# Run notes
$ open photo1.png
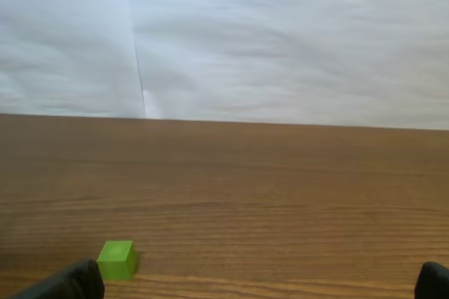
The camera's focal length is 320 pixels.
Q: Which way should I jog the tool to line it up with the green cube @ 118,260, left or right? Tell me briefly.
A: Going by the photo, left.
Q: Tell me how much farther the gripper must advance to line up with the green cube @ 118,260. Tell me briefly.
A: About 0.150 m along the axis.
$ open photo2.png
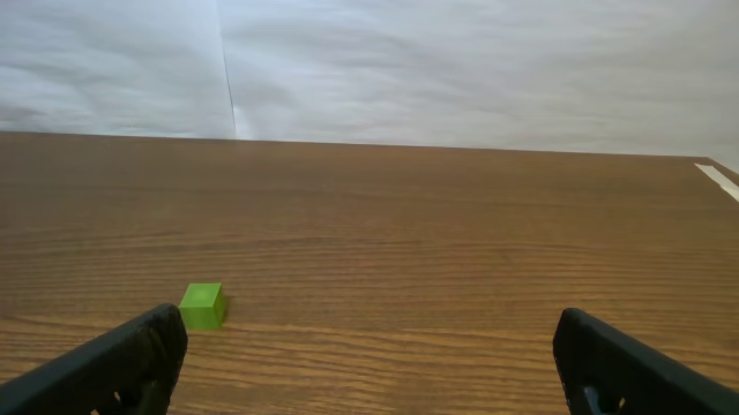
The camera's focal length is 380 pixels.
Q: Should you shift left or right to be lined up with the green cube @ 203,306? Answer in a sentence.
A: For the green cube @ 203,306, it's left.
